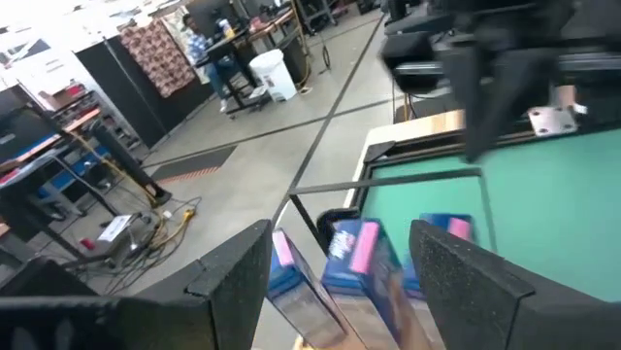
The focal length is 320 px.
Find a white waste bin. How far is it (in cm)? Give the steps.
Position in the image: (268, 66)
Edge pixels: (264, 53), (281, 100)
Size in the image = sqrt((281 - 264)^2 + (100 - 53)^2) = 50 px
Real size ≈ 63.4 cm
Depth = focal length * real size / size in the image = 320 * 63.4 / 50 = 405.8 cm
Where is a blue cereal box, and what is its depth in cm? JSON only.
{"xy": [361, 278], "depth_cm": 24.7}
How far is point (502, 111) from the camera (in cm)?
20.9
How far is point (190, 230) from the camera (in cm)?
260.9
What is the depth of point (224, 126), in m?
4.528
